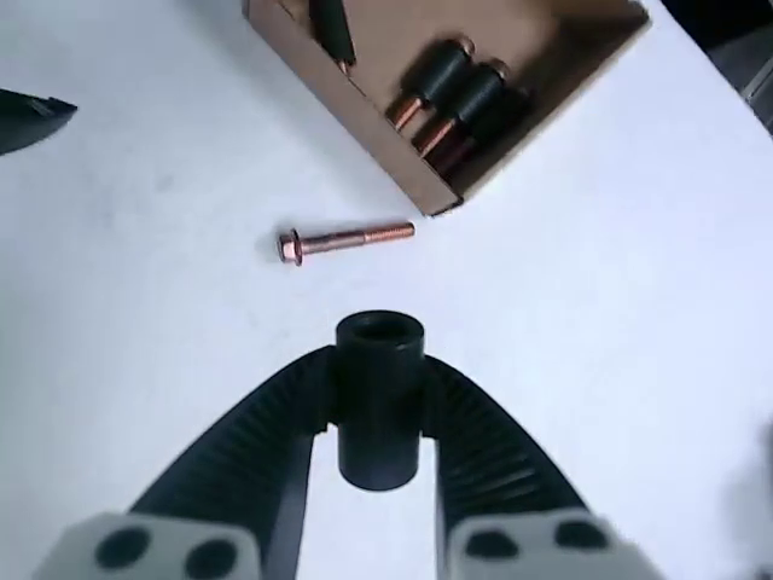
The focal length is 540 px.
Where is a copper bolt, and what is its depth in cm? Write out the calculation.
Pixel: (344, 239)
Edges: (278, 248), (389, 241)
Size in pixels = sqrt((389 - 278)**2 + (248 - 241)**2) = 111 px
Physical size ~ 6.0 cm
Depth = focal length * physical size / size in pixels = 540 * 6.0 / 111 = 29.2 cm
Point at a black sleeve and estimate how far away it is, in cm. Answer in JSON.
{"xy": [381, 412], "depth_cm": 12.5}
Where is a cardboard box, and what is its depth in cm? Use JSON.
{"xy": [364, 127], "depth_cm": 27.9}
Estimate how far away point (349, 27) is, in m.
0.300
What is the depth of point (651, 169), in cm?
34.5
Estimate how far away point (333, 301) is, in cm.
29.1
